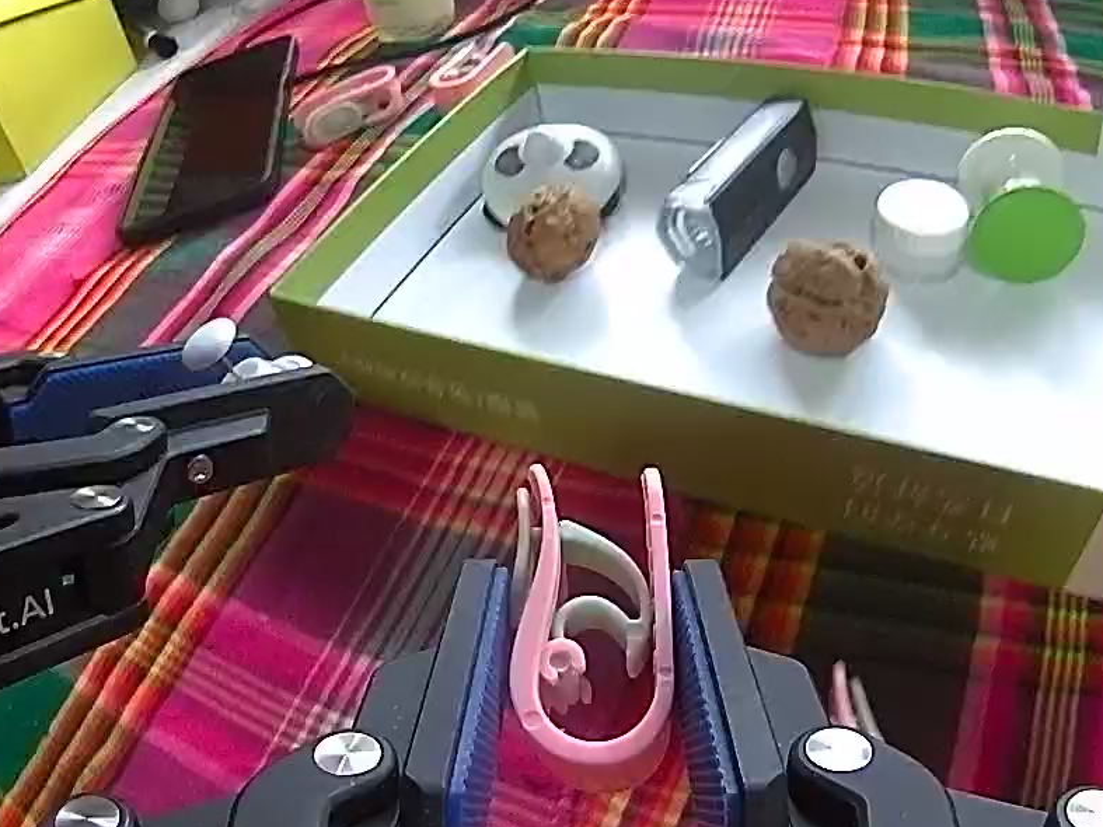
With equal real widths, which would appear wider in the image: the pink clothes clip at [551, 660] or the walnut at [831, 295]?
The pink clothes clip
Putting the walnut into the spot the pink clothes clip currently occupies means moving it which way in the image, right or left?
Left
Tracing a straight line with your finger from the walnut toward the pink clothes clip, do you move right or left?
Left
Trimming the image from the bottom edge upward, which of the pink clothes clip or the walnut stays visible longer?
The walnut
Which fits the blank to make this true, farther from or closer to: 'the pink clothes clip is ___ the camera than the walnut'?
Closer to
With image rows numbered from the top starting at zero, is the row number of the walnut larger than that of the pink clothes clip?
No
